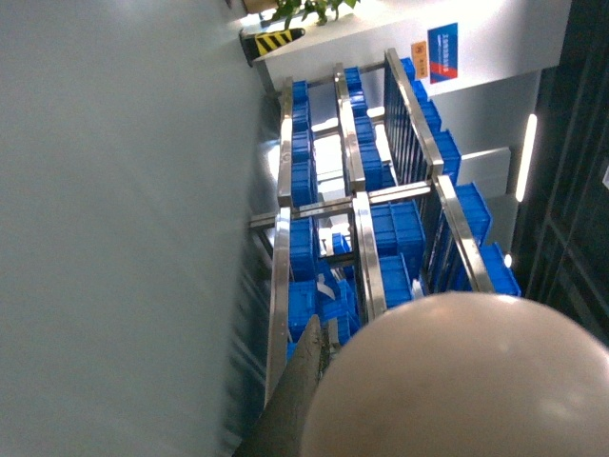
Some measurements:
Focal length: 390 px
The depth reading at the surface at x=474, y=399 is 7.2cm.
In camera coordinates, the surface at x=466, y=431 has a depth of 6.9cm.
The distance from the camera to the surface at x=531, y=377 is 7.3cm.
